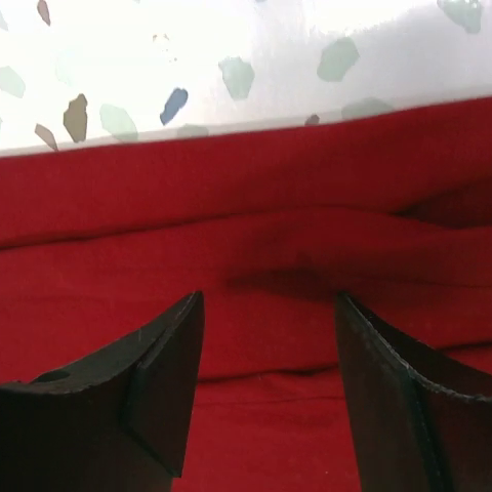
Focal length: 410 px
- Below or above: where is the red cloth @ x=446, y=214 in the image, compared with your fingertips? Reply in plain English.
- In the image, the red cloth @ x=446, y=214 is above the fingertips.
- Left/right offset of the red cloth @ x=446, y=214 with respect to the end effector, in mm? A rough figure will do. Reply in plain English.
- Centering the tool tip on the red cloth calls for a sideways translation of 61 mm right.
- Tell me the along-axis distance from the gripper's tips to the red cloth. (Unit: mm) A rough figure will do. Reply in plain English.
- In the pointing direction, the distance still to close between the jaws and the red cloth is 15 mm.
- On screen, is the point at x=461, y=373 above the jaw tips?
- No.
